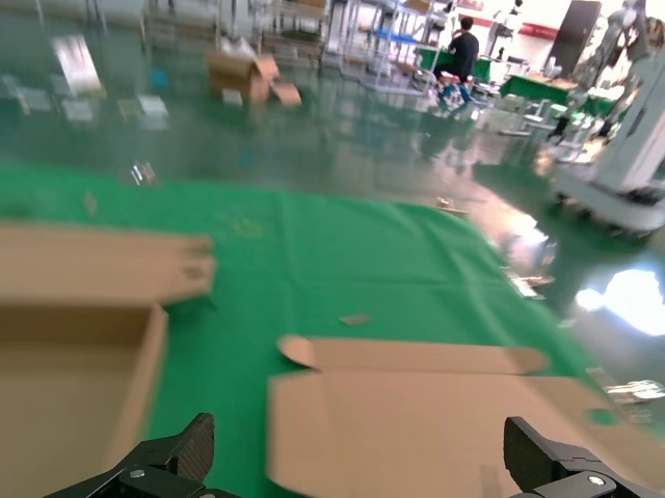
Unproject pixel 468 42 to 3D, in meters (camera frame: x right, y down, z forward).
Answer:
(1.829, -2.882, 5.542)

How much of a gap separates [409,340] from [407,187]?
279.5 centimetres

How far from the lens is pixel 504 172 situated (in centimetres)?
395.5

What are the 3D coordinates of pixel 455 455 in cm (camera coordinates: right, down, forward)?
(9.6, 16.2, 32.0)

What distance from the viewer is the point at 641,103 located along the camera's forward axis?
8.780 feet

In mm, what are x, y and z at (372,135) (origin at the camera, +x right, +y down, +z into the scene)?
(382, -1178, 4121)

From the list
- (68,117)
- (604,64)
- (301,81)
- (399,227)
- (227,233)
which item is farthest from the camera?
(301,81)

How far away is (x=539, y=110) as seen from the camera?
543.6 cm

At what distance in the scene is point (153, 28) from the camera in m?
5.532

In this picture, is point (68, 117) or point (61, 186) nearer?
point (61, 186)

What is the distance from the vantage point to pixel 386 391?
39.9cm

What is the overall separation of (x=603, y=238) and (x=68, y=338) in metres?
3.510

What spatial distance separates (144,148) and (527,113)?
509.0cm

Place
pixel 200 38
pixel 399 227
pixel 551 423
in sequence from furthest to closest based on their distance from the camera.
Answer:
pixel 200 38
pixel 399 227
pixel 551 423

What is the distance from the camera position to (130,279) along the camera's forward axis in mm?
444

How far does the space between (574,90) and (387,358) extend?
4.739 metres

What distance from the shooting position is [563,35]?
6.331m

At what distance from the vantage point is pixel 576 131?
438.7cm

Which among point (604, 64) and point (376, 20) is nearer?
point (604, 64)

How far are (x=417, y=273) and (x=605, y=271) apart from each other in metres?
2.539

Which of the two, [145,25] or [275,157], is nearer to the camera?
[275,157]

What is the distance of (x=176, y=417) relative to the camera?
0.348 meters

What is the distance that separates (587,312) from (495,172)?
209.5 cm
